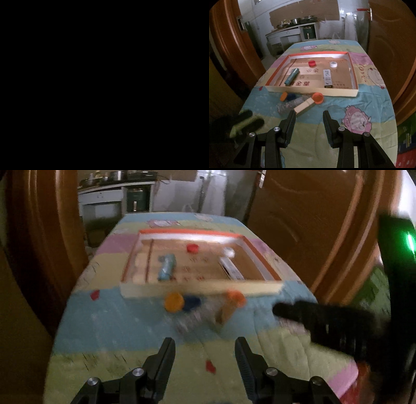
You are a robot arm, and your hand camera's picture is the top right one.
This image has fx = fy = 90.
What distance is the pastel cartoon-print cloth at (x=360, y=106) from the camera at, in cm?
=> 19.5 centimetres
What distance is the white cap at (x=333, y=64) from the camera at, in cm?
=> 31.2 centimetres
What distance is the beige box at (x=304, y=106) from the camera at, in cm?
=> 20.7 centimetres
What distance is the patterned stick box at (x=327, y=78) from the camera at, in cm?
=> 26.7 centimetres
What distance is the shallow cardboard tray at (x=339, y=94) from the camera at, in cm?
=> 21.9 centimetres
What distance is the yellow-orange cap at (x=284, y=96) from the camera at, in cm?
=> 24.2 centimetres
